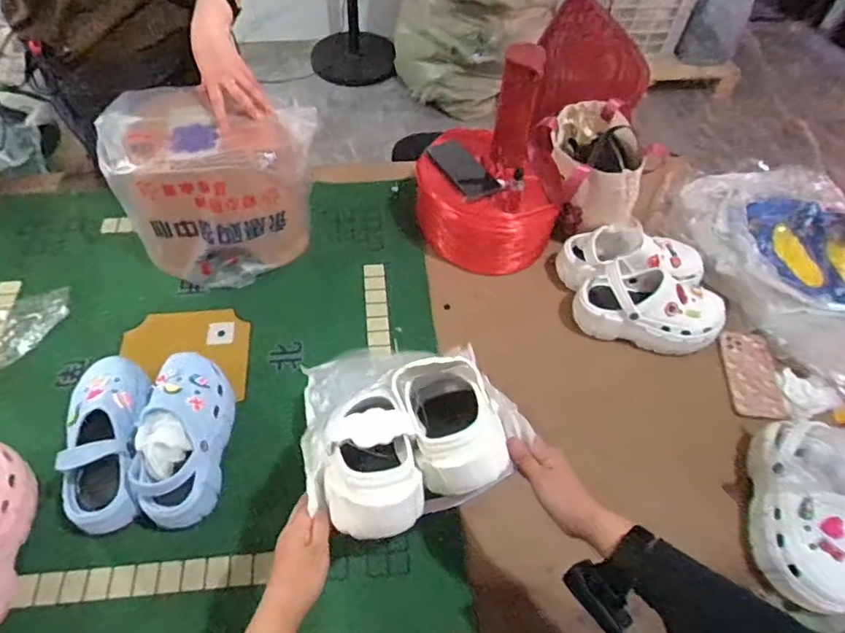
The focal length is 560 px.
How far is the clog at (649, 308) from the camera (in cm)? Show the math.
Edges: (576, 290), (725, 325)
Actual size across the view ≈ 26.7 cm
Size in pixels = √((725 - 576)² + (325 - 290)²) = 153 px
Distance = focal length × actual size / size in pixels = 560 × 26.7 / 153 = 97.7 cm
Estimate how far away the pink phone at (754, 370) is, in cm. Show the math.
Edges: (738, 331), (762, 418)
Actual size across the view ≈ 15.8 cm
Size in pixels = √((762 - 738)² + (418 - 331)²) = 90 px
Distance = focal length × actual size / size in pixels = 560 × 15.8 / 90 = 98.3 cm
